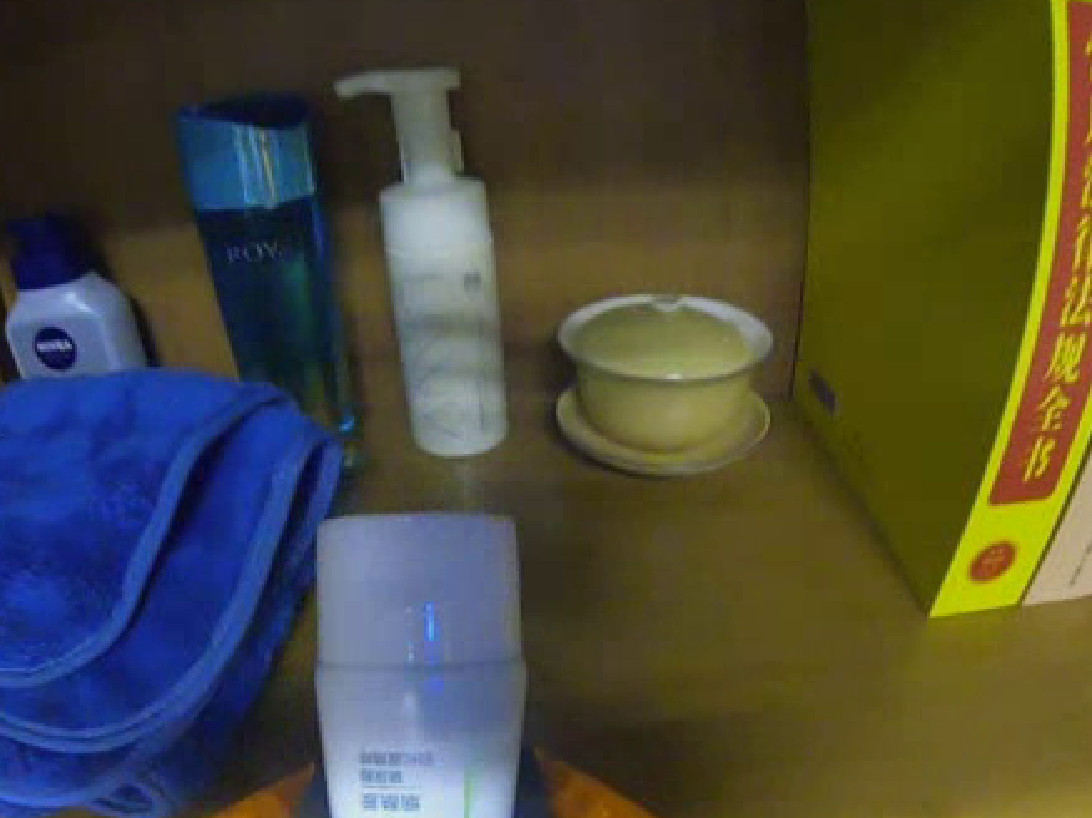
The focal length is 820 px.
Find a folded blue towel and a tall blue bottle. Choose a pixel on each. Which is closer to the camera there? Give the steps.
Folded blue towel: at (68, 582), depth ≈ 20.7 cm
Tall blue bottle: at (268, 260), depth ≈ 29.7 cm
Depths: 20.7 < 29.7
Closer to the camera: folded blue towel
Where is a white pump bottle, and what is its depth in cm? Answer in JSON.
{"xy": [440, 275], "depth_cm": 31.2}
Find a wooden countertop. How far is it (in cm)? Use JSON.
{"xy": [801, 697], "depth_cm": 21.8}
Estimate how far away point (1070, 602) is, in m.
0.23
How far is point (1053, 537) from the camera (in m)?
0.21
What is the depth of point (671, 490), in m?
0.32
